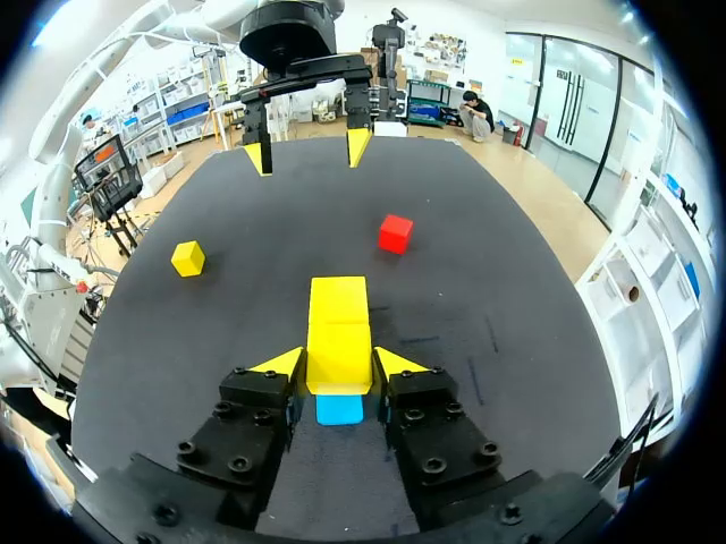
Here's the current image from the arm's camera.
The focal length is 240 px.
Prompt: Give me the range from the camera to the spot at (219,380).
(A) 17 cm (B) 11 cm
Response: (A) 17 cm

Prompt: Tell me the distance between the camera and the spot at (248,254).
(A) 6 cm (B) 3 cm (C) 27 cm (D) 13 cm
Response: (C) 27 cm

Prompt: The spot at (398,353) is how far from the camera?
(A) 37 cm (B) 19 cm (C) 10 cm
Response: (B) 19 cm

Prompt: How far does the spot at (253,183) lie from the point of view of this shot?
(A) 40 cm (B) 21 cm (C) 74 cm
Response: (A) 40 cm

Prompt: How far back from the lens is the spot at (378,178)?
(A) 79 cm (B) 19 cm (C) 39 cm
Response: (C) 39 cm

Prompt: i need the depth for the spot at (276,262)
(A) 26 cm (B) 12 cm
Response: (A) 26 cm

Prompt: Range to the spot at (310,362)?
(A) 10 cm (B) 6 cm (C) 19 cm
Response: (A) 10 cm

